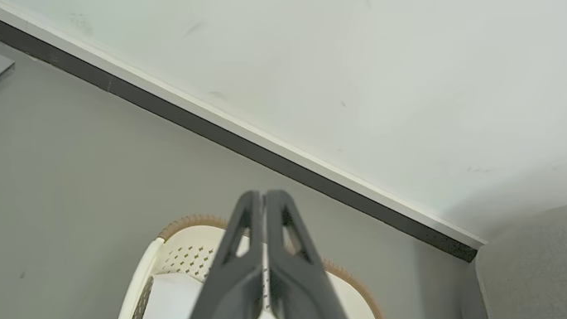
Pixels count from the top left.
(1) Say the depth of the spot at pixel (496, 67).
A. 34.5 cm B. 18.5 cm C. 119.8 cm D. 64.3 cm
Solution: D. 64.3 cm
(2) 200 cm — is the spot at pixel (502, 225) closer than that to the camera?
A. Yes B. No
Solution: A. Yes
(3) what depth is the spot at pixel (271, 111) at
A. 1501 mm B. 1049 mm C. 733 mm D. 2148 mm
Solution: C. 733 mm
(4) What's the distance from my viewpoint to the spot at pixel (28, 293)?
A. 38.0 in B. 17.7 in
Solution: B. 17.7 in
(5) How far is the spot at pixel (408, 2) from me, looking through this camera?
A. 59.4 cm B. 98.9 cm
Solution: A. 59.4 cm
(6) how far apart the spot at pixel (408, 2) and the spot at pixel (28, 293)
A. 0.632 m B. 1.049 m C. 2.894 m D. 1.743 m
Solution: A. 0.632 m
